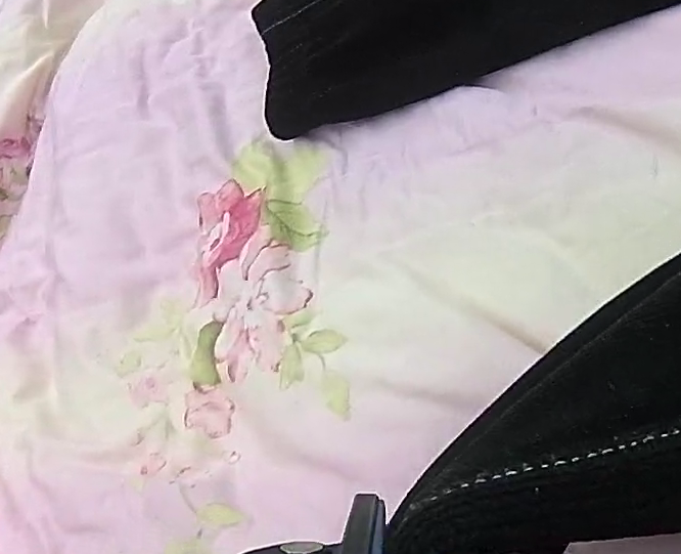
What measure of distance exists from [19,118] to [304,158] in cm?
38.7

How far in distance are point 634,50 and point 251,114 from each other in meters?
0.26

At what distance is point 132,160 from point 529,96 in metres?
0.30

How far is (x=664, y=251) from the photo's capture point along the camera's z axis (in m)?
0.30

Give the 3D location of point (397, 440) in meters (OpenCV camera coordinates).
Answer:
(0.025, 0.074, 0.338)

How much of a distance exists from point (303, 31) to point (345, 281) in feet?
0.60

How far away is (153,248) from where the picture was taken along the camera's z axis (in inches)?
19.53

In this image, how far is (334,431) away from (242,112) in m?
0.25

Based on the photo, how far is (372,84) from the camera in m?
0.44

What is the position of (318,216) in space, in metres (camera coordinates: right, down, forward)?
(-0.013, -0.034, 0.428)

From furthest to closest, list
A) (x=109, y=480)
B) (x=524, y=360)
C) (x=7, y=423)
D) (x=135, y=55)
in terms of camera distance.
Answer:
(x=135, y=55)
(x=7, y=423)
(x=109, y=480)
(x=524, y=360)

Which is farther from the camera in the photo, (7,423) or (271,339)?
(7,423)

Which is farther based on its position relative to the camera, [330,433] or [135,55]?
[135,55]

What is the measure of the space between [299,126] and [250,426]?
0.605ft

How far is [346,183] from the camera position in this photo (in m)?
0.43

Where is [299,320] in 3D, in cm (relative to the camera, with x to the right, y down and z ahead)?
(-2.2, 2.2, 40.0)

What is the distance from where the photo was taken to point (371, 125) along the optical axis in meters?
0.44

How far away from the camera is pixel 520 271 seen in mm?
341

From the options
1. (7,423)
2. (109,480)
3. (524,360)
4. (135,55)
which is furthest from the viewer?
(135,55)

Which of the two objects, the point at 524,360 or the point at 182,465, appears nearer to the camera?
the point at 524,360

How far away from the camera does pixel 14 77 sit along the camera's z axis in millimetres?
704

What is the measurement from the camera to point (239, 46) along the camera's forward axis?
54.7cm

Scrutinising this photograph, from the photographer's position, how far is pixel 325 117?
45.4 cm
